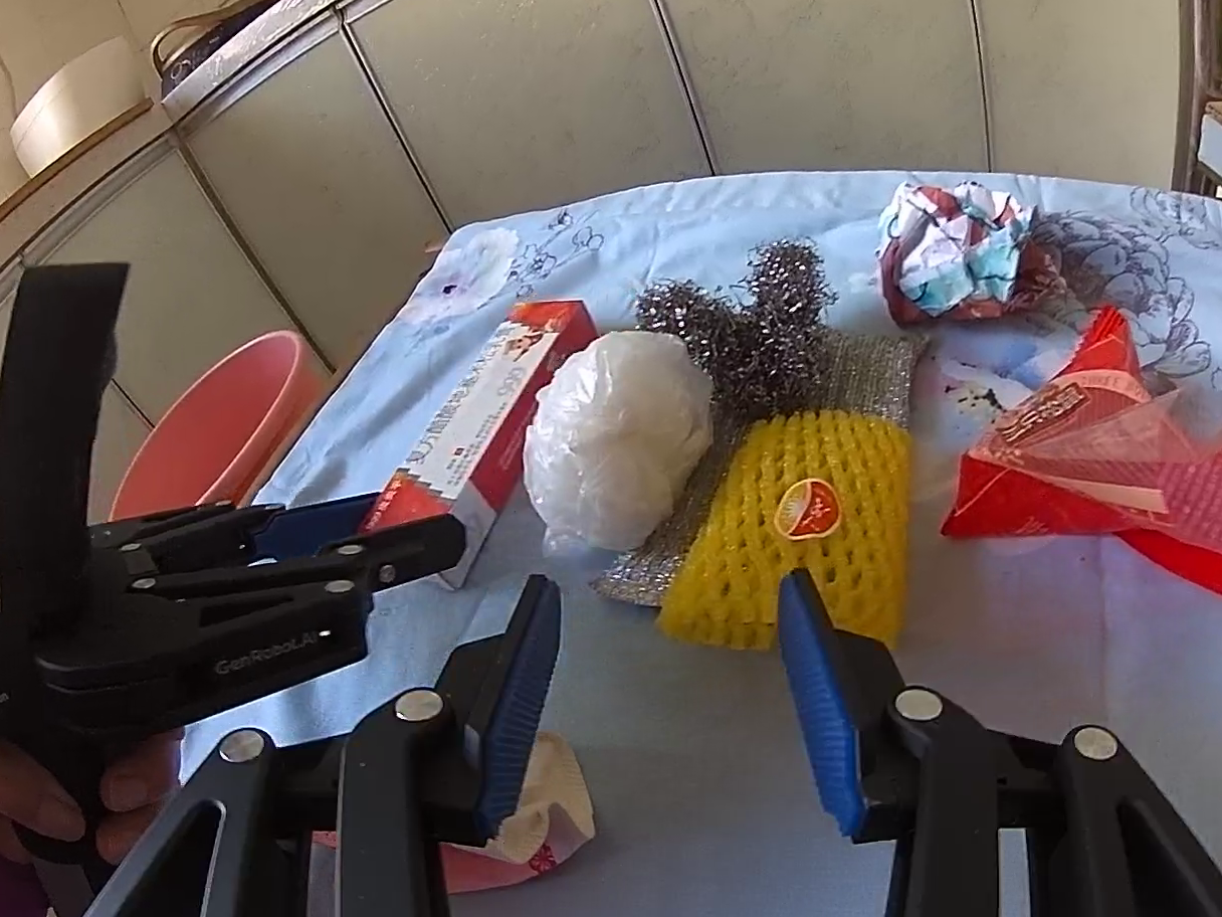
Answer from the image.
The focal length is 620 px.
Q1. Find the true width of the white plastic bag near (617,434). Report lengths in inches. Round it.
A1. Maybe 2 inches.

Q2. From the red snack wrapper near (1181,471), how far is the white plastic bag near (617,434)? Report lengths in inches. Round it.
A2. Best guess: 6 inches.

